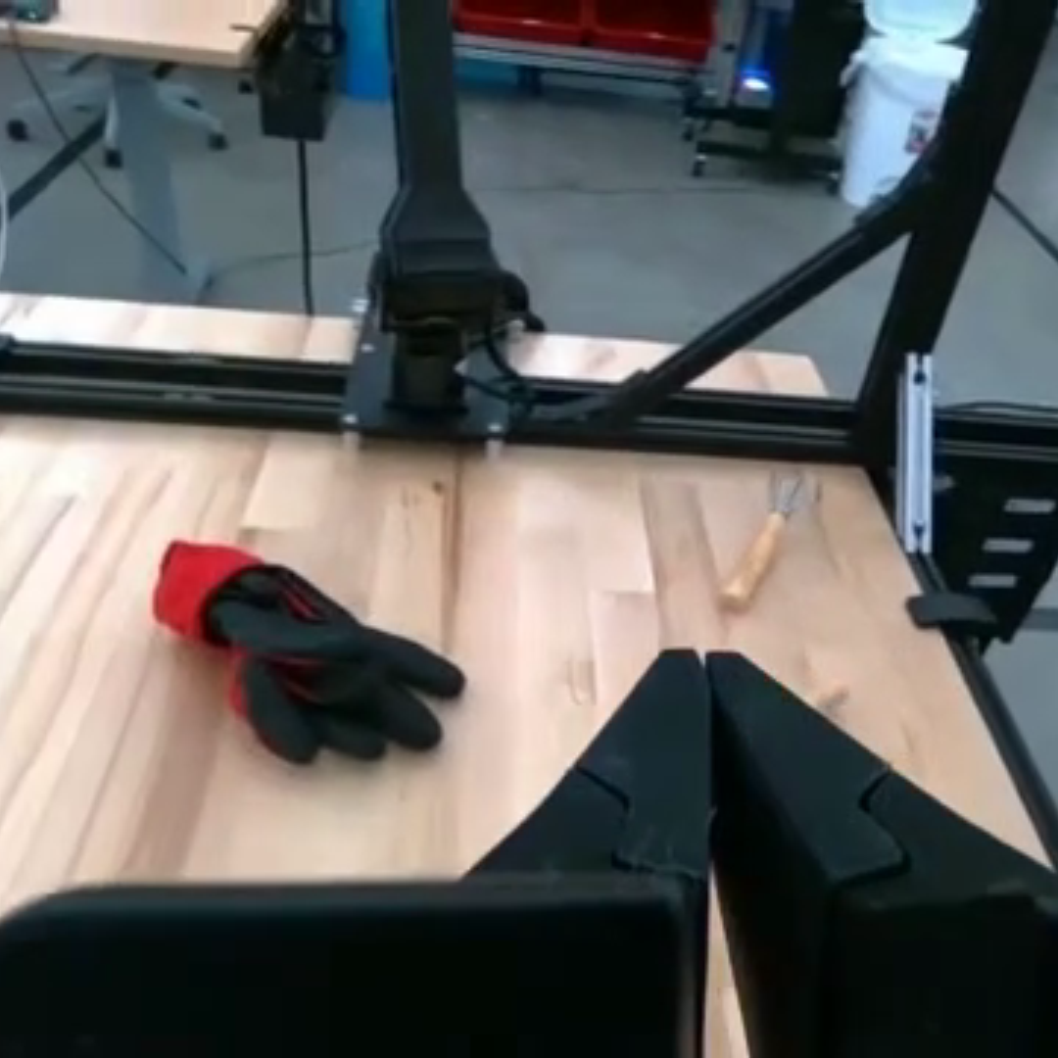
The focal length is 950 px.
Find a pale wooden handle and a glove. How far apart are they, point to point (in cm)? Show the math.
Pale wooden handle: pixel (739, 589), depth ≈ 64.2 cm
Glove: pixel (327, 674), depth ≈ 49.2 cm
Difference in the image plane ≈ 23.4 cm
Depth difference = 64.2 − 49.2 = 15.0 cm
Distance = √(difference in the image plane² + depth difference²) = √(23.4² + 15.0²) = 27.8 cm
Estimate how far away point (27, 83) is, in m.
3.452
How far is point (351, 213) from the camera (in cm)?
317.7
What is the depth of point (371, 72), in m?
4.072
